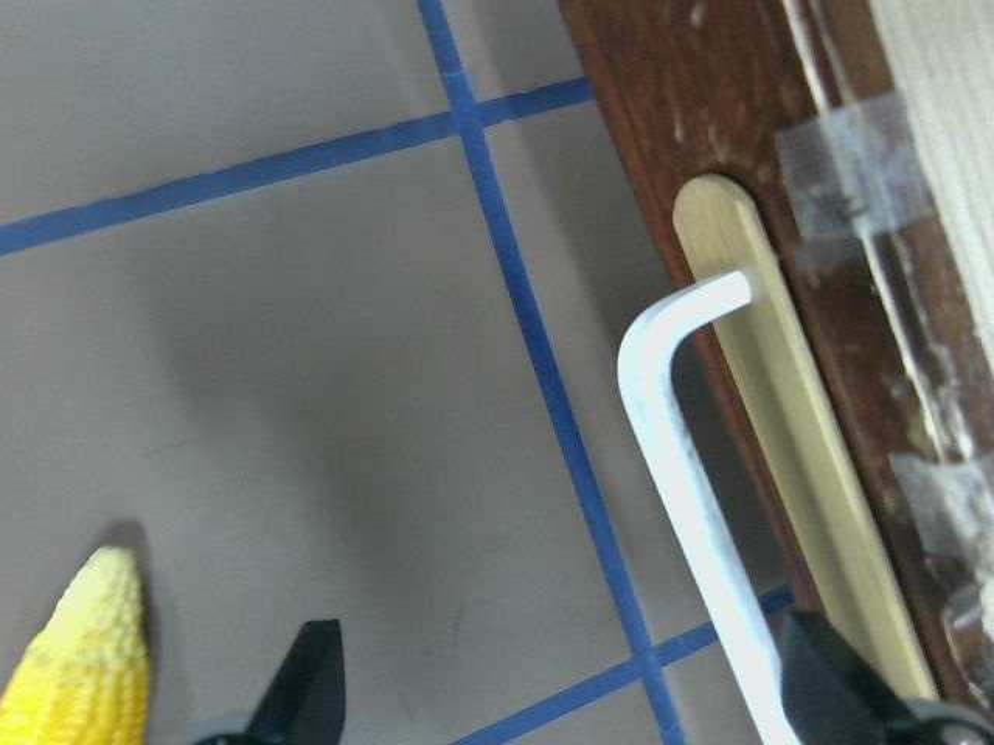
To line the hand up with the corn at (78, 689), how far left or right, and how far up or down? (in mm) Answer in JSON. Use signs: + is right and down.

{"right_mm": -146, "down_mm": 49}

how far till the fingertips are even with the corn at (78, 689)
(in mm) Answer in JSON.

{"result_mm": 60}

